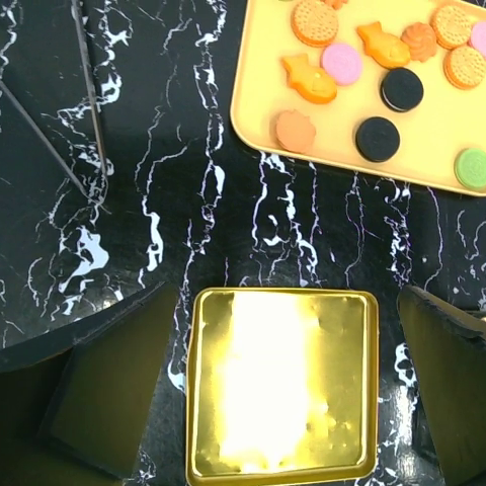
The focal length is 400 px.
Query: If the gripper moved sideways into the cookies, which side of the gripper, left or right, would lead into the contact, as the camera sees it?
Result: Right.
Query: Suppose the gold lid stays put and the cookies gets nudged away from it. Seen from the camera, does the cookies slide left or right?
Result: Right.
Query: Would cropping away the right half of this picture keep the part of the tray located at [432, 122] in view?
Result: No.
